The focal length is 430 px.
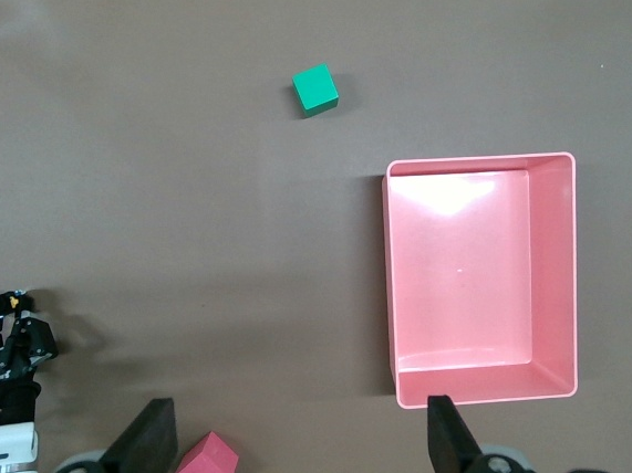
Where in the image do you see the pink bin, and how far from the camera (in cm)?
(571,279), 55.9 cm

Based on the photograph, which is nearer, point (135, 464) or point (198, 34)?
point (135, 464)

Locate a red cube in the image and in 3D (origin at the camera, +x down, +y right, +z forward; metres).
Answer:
[205,468], at (0.326, -0.155, 0.594)

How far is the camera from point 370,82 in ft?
2.033

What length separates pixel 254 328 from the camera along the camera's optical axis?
0.640 m

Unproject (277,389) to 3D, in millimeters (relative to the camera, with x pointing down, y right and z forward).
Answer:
(233, -58, 646)

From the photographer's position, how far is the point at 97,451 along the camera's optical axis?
25.57 inches

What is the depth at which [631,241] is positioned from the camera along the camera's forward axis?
62.9 centimetres

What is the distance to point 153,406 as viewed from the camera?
0.464ft

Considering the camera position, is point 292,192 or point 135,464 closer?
point 135,464

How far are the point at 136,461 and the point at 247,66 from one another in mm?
587

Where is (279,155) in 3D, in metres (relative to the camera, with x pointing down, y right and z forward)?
(-0.118, -0.052, 0.627)

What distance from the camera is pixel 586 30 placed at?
0.611 m

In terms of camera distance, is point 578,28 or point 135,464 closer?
point 135,464

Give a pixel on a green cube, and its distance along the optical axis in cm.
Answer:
(317,90), 57.8 cm

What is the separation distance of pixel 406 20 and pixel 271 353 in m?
0.525

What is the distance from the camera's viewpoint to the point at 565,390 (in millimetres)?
556

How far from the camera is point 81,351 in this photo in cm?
64.1

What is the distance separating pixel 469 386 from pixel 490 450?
0.146 meters

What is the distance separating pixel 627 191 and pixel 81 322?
83.8 centimetres
